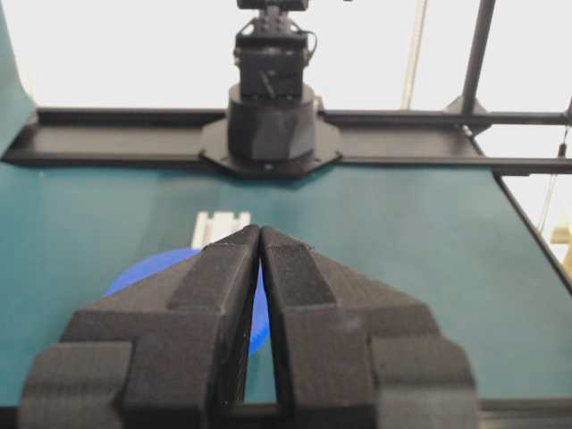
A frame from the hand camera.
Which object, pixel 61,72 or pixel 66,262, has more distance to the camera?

pixel 61,72

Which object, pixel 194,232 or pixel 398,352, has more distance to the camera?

pixel 194,232

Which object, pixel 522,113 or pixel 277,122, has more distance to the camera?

pixel 522,113

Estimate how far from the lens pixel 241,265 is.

approximately 126mm

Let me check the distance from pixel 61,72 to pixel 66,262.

approximately 592mm

